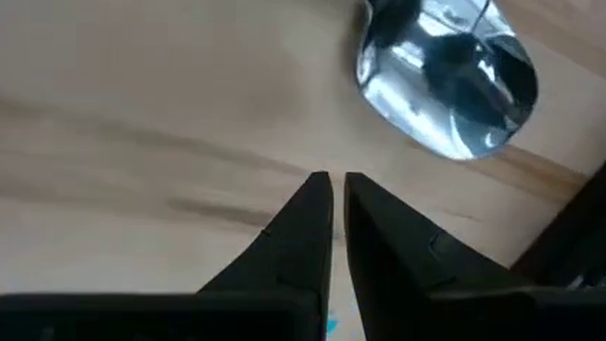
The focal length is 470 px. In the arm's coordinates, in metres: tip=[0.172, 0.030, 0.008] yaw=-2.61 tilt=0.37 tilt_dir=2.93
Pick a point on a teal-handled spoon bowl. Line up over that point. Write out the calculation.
Teal-handled spoon bowl: at (449, 83)
Where the gripper would land: (321, 146)
Error right in the picture ≈ 0.030 m
Error up in the picture ≈ 0.019 m
Picture right, in the arm's axes = (cos(yaw), sin(yaw)) = (cos(-2.61), sin(-2.61)) = (-0.862, -0.507)
Picture up, in the arm's axes = (-sin(yaw), cos(yaw)) = (0.507, -0.862)
Move = error right × picture right + error up × picture up = 0.030 × (-0.862, -0.507) + 0.019 × (0.507, -0.862) = (-0.016, -0.032) m
Goal = tip + move = (0.172, 0.030) + (-0.016, -0.032) = (0.156, -0.002) m
Distance to move = √((-0.016)² + (-0.032)²) = 0.036 m
Lined up before moving (within 0.02 m)? 0.036 ≥ 0.02, so no
